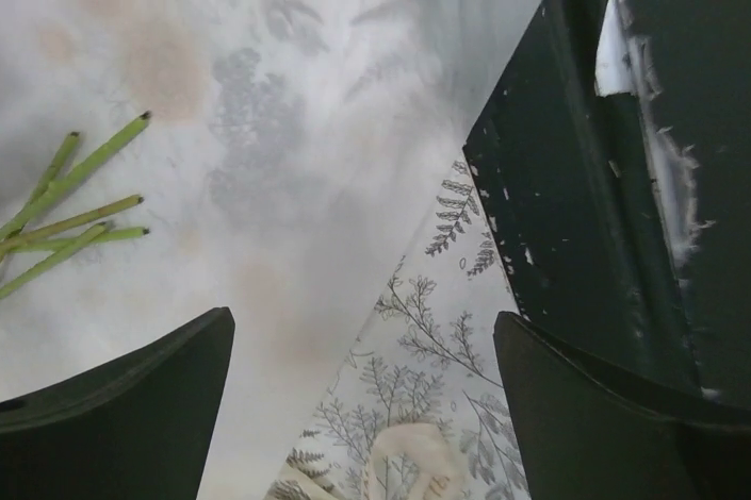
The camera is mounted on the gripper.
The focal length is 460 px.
Left or right: which direction should I push the flowers at (x=27, y=215) to close its gap with the photo's centre line? right
On a mirror-reversed display of this view, which side of the flowers at (x=27, y=215) would the ribbon at (x=412, y=466) show up on, right or left? left
Which is nearer to bumping into the bottom border of the picture: the flowers at (x=27, y=215) or the ribbon at (x=412, y=466)? the ribbon
